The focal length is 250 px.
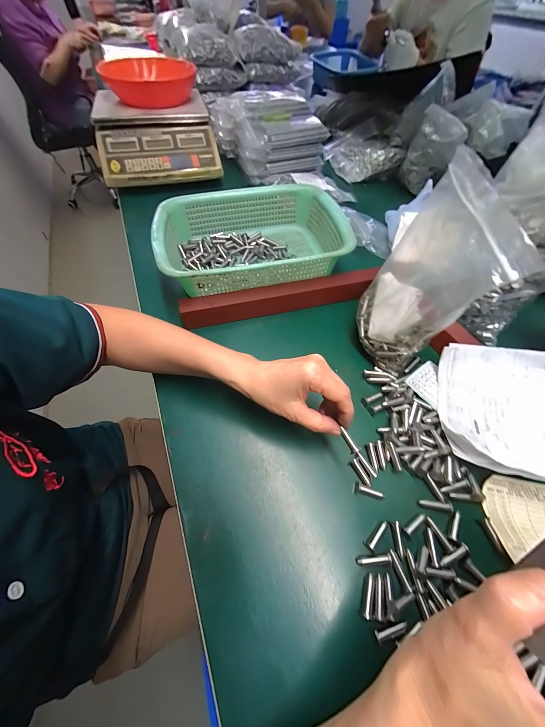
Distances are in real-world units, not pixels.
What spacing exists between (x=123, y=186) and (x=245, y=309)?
456mm

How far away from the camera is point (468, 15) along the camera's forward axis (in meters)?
0.832

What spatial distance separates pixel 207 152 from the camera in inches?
22.49

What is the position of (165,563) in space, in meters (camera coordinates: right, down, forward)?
(-0.171, 0.318, 0.393)

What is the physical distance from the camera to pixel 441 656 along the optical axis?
138 mm

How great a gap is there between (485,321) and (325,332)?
0.225 m

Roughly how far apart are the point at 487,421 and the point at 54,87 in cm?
230.0

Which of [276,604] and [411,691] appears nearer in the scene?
[411,691]

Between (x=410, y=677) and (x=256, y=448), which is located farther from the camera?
(x=256, y=448)

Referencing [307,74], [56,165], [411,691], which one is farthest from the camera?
[56,165]

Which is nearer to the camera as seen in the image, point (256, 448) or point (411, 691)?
point (411, 691)

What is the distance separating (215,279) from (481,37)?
54.98 inches

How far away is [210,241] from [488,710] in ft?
1.873

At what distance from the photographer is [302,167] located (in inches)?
24.50

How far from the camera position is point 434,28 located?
2.973ft

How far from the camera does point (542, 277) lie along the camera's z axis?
0.961 ft

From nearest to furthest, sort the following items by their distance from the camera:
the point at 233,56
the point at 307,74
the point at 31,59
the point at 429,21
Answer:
the point at 233,56 → the point at 429,21 → the point at 307,74 → the point at 31,59

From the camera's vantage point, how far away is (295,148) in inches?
22.85

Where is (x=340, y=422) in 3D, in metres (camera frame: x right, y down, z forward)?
(0.065, 0.057, 0.239)

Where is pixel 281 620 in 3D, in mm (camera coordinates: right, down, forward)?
(7, 218, 210)

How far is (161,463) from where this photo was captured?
45.4cm

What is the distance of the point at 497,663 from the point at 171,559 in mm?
423

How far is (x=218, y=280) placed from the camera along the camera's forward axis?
0.418 m
